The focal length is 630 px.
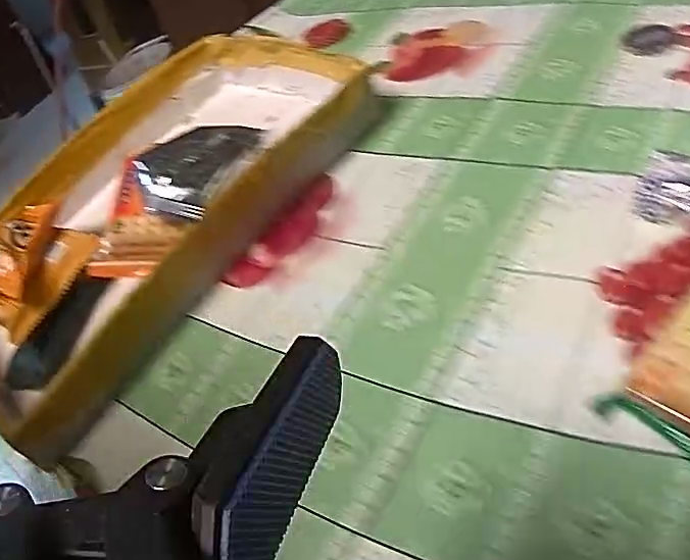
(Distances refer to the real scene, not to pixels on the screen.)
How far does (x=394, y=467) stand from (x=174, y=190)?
179 mm

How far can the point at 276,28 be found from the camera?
0.563 m

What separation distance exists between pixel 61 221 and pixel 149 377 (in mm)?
192

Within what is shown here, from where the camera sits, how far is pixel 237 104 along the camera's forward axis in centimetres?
45.5

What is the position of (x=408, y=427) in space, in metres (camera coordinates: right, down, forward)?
(0.021, 0.054, 0.227)

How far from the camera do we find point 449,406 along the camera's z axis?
22.7 centimetres

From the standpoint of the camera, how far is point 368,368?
25.3cm

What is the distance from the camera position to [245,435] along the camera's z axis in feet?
0.304

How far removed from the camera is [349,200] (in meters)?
0.333

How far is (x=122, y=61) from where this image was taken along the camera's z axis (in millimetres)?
2027

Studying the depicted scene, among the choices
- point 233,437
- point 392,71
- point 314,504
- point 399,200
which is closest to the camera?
point 233,437

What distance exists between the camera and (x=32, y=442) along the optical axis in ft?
0.879

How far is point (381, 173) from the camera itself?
1.118 feet

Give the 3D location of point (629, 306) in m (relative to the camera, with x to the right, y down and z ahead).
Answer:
(0.106, 0.012, 0.220)

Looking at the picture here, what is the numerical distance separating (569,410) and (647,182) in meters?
0.106

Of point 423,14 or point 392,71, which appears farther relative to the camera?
point 423,14

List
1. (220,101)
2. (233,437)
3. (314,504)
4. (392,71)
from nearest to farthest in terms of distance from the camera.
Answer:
1. (233,437)
2. (314,504)
3. (392,71)
4. (220,101)

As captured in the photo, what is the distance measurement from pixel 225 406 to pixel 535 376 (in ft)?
0.433

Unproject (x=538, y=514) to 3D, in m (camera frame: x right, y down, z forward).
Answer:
(0.056, 0.076, 0.184)

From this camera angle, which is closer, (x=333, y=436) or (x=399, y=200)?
(x=333, y=436)

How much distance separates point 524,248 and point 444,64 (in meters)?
0.191

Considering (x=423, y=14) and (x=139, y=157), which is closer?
(x=139, y=157)

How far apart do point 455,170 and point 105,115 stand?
27.0 cm
